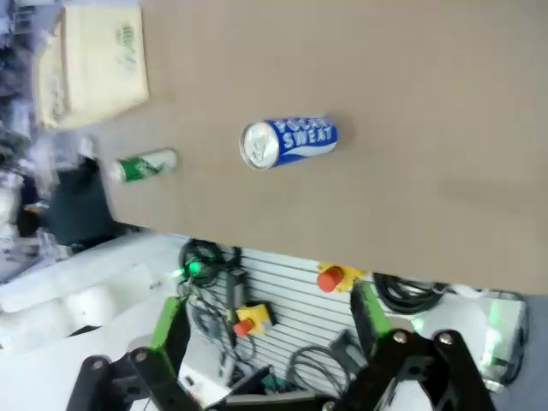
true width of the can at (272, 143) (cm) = 4.7
